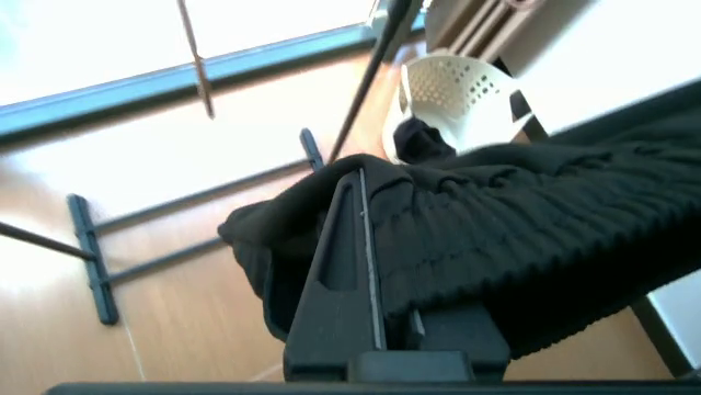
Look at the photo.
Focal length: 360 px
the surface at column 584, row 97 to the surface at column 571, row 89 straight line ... 0.06m
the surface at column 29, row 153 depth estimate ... 1.08m
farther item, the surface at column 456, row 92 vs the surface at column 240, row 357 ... The surface at column 456, row 92
